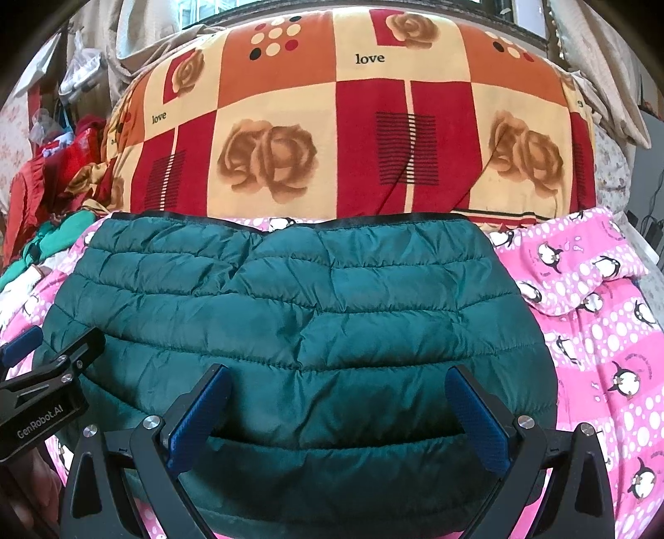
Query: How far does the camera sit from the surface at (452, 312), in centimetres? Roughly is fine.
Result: Looks like 17 cm.
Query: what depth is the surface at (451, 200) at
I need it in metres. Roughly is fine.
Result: 0.38 m from the camera.
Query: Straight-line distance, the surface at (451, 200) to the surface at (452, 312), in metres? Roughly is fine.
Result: roughly 0.30 m
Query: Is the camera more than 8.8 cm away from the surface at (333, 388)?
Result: Yes.
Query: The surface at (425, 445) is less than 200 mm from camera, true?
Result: Yes.
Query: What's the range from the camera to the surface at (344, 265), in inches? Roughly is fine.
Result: Roughly 8 in.
